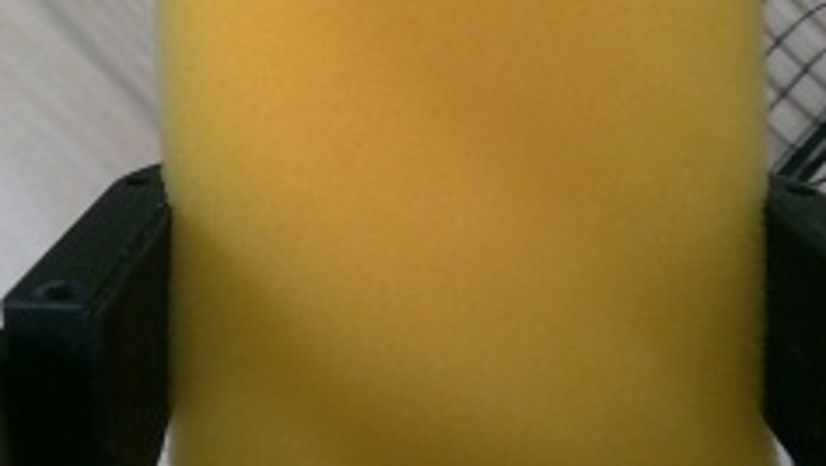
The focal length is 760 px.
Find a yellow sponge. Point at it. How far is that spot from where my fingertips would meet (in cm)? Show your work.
Where the fingertips would meet: pixel (440, 194), depth ~ 11.2 cm
Yellow sponge: pixel (460, 22), depth ~ 8.0 cm
Forward = object depth - fingertip depth = 8.0 - 11.2 = -3.2 cm
Right of the fingertips ~ 0.0 cm
Down from the fingertips ~ -2.0 cm
Distance = sqrt(forward**2 + right**2 + down**2) = sqrt((-3.2)**2 + 0.0**2 + (-2.0)**2) = 3.8 cm
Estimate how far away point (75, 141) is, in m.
0.235
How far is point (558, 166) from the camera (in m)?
0.081
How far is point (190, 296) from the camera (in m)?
0.083
